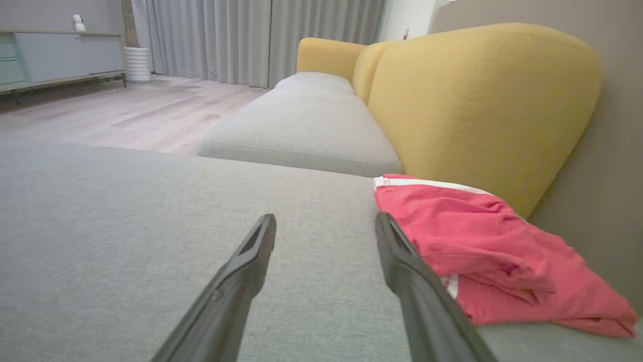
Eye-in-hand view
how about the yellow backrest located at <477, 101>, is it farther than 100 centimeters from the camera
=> No.
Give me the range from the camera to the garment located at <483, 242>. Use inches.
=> Around 8.9 inches.
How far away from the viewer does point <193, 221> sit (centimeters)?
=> Around 26.4 centimeters.
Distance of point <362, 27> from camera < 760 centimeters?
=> Yes.
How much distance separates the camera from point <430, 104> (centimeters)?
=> Around 62.3 centimeters.
